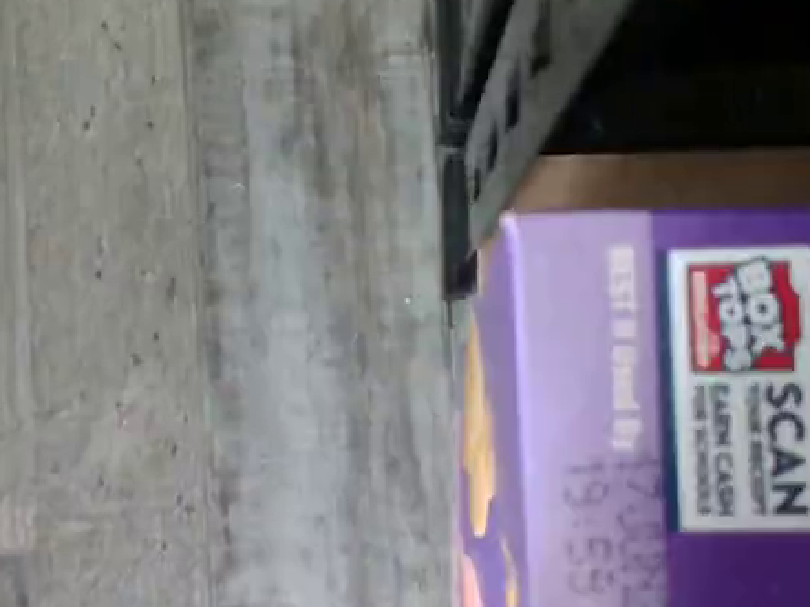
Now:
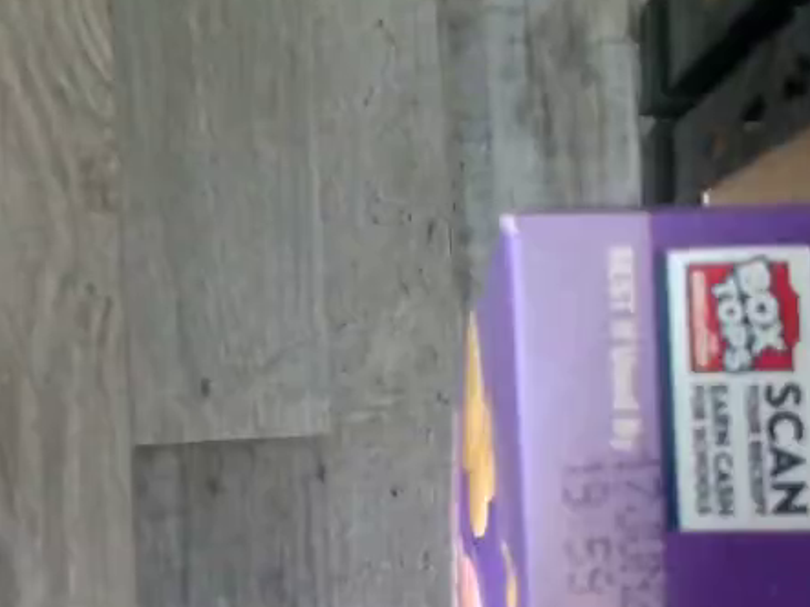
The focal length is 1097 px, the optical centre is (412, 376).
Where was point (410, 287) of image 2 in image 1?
[143, 361]
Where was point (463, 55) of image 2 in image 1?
[212, 67]
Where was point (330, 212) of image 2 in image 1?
[38, 266]
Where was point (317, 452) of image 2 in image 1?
[17, 575]
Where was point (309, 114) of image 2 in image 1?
[13, 141]
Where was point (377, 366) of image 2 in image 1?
[98, 463]
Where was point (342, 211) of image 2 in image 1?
[55, 263]
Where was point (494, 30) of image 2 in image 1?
[252, 36]
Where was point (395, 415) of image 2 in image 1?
[122, 525]
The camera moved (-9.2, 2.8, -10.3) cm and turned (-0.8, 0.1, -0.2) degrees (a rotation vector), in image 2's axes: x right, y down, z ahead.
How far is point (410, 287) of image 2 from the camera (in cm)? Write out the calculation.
Same point in image 1: (143, 361)
Lens distortion: small
Corrected for the turn = (143, 361) rotated by (0.8, -0.1, 0.2) degrees = (141, 345)
Parallax in x = 141 − 410 = -269 px
Pixels from centre = 141 − 412 = -271 px
Depth = (focal length × move right − pixels from centre × move ahead) ÷ parallax = (1097 × (-9.2) − (-271) × (-10.3)) ÷ (-269) = (-10092.4 − 2791.3) ÷ (-269) = -12883.7 ÷ (-269) = 47.9 cm
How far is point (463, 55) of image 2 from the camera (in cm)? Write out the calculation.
Same point in image 1: (212, 67)
Lens distortion: small
Corrected for the turn = (212, 67) rotated by (0.8, -0.1, 0.2) degrees = (210, 50)
Parallax in x = 210 − 463 = -253 px
Pixels from centre = 210 − 412 = -202 px
Depth = (focal length × move right − pixels from centre × move ahead) ÷ parallax = (1097 × (-9.2) − (-202) × (-10.3)) ÷ (-253) = (-10092.4 − 2080.6) ÷ (-253) = -12173 ÷ (-253) = 48.1 cm
